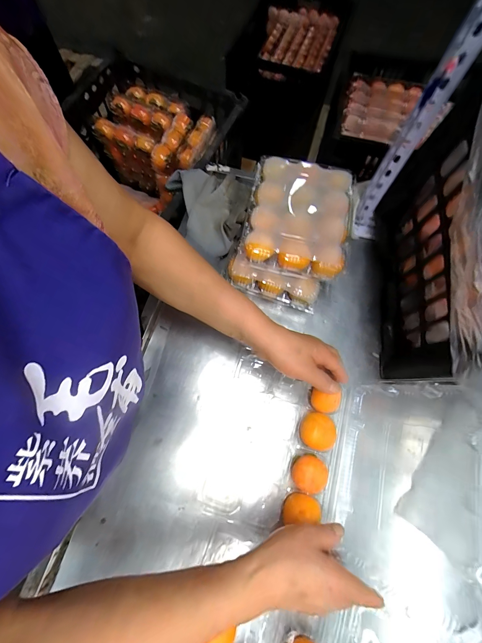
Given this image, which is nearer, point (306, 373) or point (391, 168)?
point (306, 373)

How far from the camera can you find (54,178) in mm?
181

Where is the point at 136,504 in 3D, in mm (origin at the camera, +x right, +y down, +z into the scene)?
(-141, 245, 385)

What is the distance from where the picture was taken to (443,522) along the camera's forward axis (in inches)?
15.46

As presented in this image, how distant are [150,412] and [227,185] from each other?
1.380ft

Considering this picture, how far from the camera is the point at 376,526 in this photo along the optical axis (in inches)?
15.61

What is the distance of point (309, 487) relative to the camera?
375 mm

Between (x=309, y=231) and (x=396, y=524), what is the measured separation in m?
0.437

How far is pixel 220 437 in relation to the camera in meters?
0.429

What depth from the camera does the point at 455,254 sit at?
28.9 cm

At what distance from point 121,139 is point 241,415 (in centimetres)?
65.0

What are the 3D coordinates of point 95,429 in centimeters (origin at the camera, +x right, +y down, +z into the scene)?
(-11.5, 8.5, 22.5)

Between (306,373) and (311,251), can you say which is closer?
(306,373)

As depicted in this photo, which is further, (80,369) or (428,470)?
(428,470)

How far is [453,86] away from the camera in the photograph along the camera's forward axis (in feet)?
1.149

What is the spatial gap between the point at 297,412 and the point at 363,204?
0.374 metres

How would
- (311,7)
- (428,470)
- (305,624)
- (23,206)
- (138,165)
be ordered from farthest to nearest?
(311,7)
(138,165)
(428,470)
(305,624)
(23,206)

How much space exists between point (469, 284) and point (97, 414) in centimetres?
33.5

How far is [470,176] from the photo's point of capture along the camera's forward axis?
27.3 cm

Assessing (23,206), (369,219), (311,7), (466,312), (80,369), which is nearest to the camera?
(23,206)

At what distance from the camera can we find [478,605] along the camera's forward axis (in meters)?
0.360

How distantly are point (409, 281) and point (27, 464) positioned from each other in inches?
19.61

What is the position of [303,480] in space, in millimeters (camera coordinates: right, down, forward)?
(80, 205, 370)
